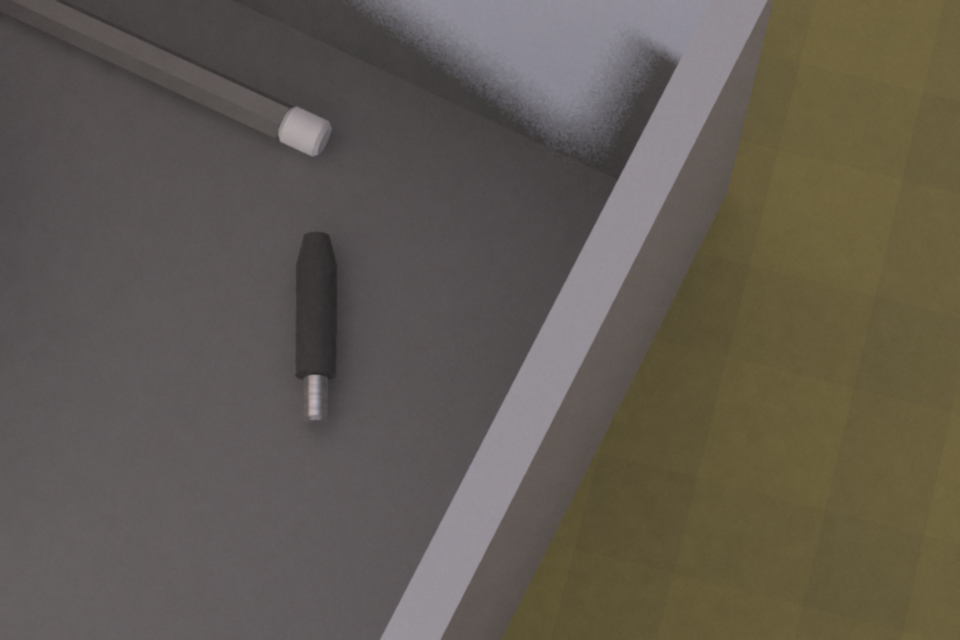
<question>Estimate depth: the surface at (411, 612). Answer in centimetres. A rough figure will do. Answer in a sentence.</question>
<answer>Its depth is about 56 centimeters.</answer>
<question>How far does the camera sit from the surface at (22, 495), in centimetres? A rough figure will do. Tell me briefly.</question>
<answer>Maybe 68 centimeters.</answer>
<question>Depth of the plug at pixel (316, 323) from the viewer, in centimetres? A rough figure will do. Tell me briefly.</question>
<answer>69 centimeters, roughly.</answer>
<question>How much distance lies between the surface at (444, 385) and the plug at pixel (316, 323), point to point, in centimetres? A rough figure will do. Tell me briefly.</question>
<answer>roughly 3 centimeters</answer>
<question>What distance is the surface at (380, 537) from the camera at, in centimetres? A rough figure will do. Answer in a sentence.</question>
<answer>It's 68 centimeters away.</answer>
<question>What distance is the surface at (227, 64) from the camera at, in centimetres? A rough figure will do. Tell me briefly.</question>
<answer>72 centimeters from the camera.</answer>
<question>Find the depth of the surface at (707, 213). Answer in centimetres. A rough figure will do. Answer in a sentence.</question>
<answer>Its depth is about 69 centimeters.</answer>
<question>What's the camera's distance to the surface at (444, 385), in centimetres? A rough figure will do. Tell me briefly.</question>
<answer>69 centimeters.</answer>
